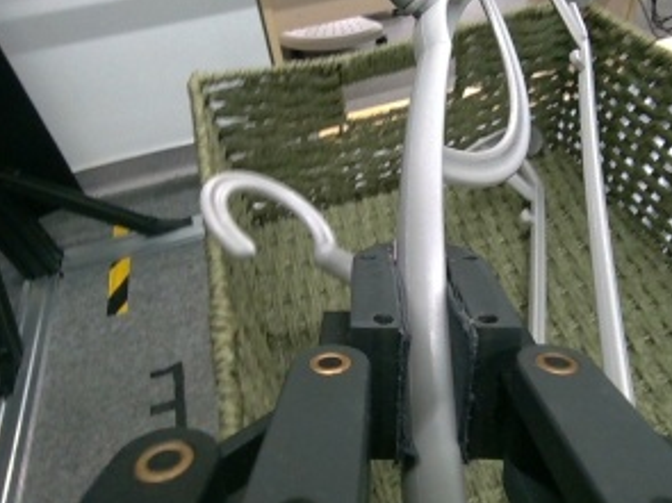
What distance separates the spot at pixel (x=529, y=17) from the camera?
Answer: Approximately 0.318 m.
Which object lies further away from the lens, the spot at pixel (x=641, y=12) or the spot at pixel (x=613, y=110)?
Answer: The spot at pixel (x=641, y=12).
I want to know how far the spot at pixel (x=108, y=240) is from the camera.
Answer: Approximately 1.329 m.
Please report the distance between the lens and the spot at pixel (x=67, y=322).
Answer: Approximately 1.151 m.
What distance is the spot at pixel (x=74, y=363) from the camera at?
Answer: Approximately 1.068 m.
